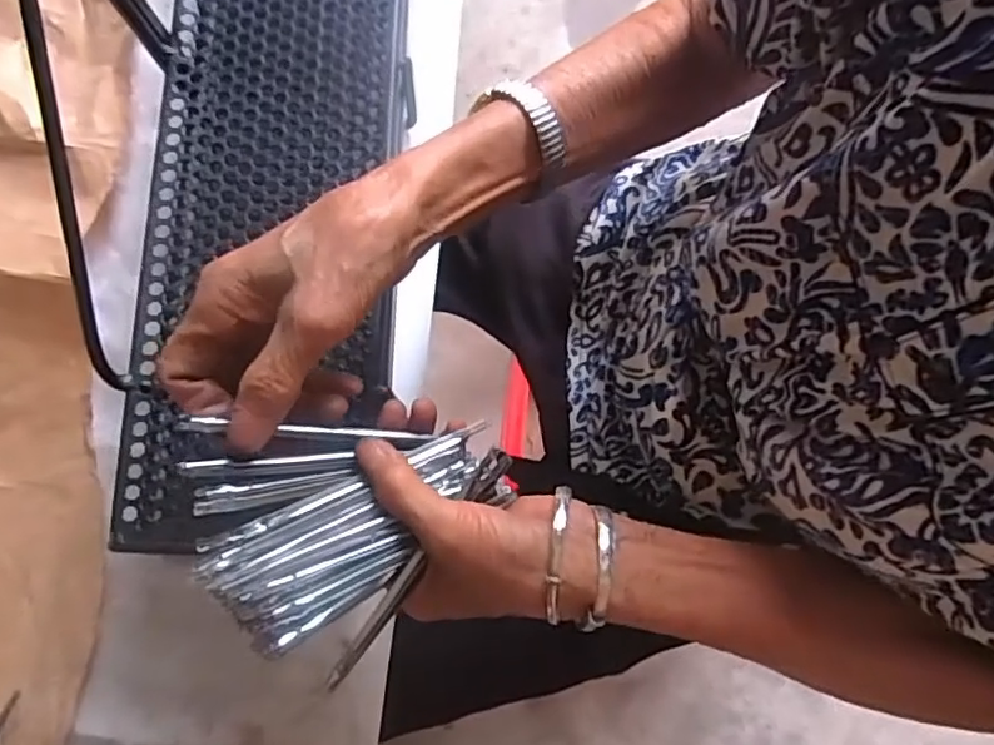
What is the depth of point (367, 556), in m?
0.30
